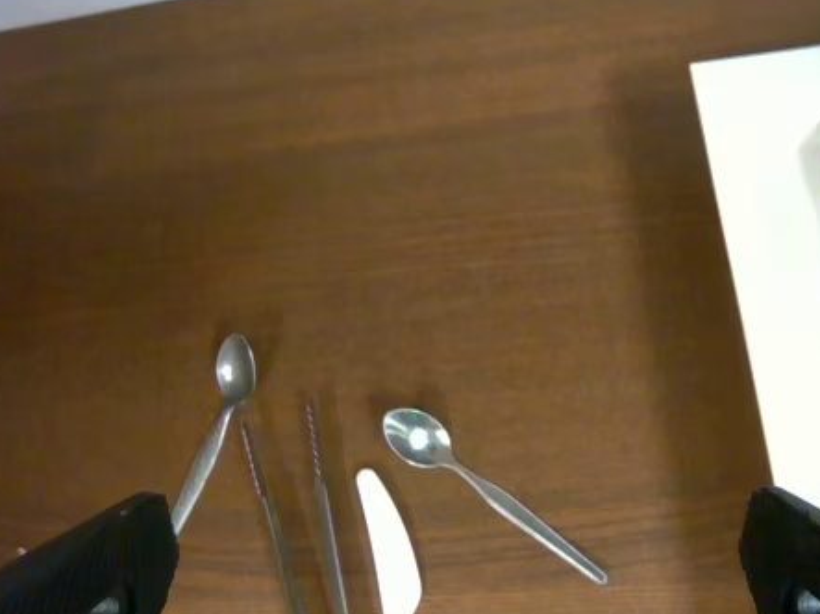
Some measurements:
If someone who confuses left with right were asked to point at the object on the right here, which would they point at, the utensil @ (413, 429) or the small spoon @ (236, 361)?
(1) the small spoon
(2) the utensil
1

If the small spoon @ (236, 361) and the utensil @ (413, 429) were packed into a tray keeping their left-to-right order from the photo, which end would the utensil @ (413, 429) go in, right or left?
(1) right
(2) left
1

